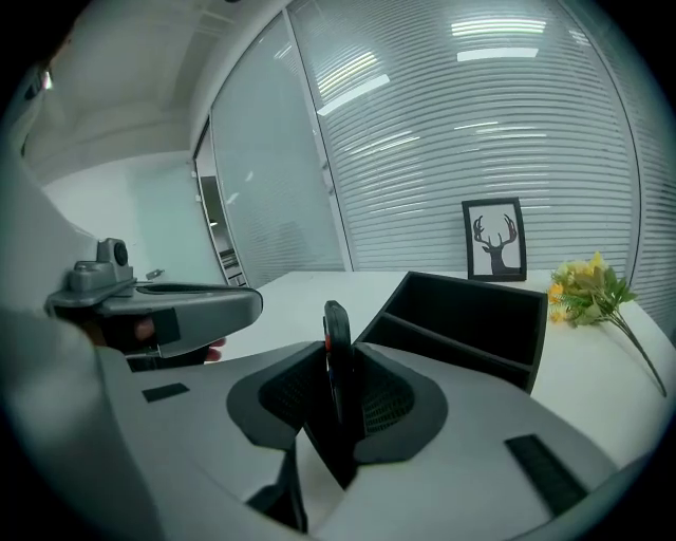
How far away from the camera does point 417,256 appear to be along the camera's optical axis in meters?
0.473

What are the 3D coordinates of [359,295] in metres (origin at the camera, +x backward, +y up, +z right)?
(-0.443, -0.079, 0.062)

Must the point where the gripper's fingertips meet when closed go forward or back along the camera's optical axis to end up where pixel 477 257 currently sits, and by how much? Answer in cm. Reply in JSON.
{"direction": "forward", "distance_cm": 20.9}

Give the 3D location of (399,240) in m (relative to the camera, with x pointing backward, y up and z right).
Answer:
(-0.490, 0.086, 0.199)

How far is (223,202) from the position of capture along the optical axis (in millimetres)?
1169

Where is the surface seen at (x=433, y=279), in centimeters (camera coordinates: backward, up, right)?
(-15.3, -1.3, 10.0)

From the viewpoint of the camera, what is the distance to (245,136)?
739mm

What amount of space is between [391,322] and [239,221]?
1.305m

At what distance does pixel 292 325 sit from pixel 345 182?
0.491m

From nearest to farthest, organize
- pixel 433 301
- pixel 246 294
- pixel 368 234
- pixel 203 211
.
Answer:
pixel 246 294 < pixel 433 301 < pixel 368 234 < pixel 203 211

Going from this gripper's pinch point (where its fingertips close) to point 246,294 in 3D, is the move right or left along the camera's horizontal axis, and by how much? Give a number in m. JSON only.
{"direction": "left", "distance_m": 0.058}

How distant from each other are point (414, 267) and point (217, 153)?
1727 millimetres

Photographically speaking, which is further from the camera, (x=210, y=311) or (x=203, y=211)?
(x=203, y=211)

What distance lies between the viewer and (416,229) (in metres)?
0.448

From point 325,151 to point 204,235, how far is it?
2.208 metres

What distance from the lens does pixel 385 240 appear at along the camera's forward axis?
0.520 metres

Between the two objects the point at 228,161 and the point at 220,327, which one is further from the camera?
the point at 228,161

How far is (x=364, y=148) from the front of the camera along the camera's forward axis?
44.2 cm

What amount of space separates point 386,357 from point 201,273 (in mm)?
2548

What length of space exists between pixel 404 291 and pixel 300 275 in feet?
2.107

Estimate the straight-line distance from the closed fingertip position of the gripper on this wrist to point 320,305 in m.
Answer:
0.345

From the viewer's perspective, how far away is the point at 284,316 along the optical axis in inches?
17.15

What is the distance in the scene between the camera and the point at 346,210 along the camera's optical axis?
22.07 inches

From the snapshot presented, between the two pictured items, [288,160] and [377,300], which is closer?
[377,300]

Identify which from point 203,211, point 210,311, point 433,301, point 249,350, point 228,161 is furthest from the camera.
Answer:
point 203,211

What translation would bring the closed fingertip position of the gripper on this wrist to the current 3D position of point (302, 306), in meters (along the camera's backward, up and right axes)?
(-0.357, -0.066, -0.098)

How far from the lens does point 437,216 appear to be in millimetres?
400
